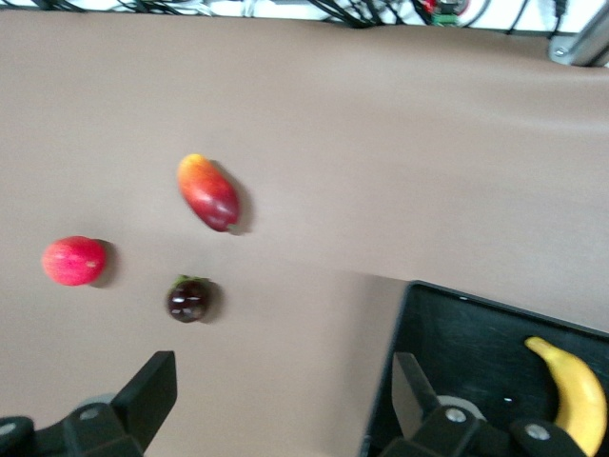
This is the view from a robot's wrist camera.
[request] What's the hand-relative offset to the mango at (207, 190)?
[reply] 4.8 inches left / 3.5 inches up / 13.2 inches forward
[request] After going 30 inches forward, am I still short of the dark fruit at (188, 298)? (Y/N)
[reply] N
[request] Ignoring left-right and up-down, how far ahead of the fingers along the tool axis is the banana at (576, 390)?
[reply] Roughly 9.2 inches
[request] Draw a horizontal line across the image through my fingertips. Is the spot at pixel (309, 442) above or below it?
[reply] Below
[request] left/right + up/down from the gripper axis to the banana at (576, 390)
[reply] 12.2 inches right / 5.3 inches down
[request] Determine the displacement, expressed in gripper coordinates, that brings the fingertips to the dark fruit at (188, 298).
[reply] 5.9 inches left / 2.2 inches down / 12.9 inches forward
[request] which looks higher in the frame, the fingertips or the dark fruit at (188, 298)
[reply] The dark fruit at (188, 298)
